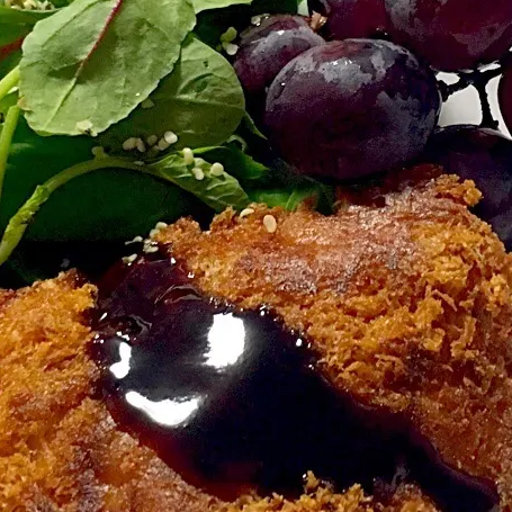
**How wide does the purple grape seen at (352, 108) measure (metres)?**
Roughly 0.022 meters.

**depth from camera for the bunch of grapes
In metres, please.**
Roughly 0.238 meters.

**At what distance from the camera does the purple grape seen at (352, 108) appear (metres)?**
Roughly 0.236 meters.

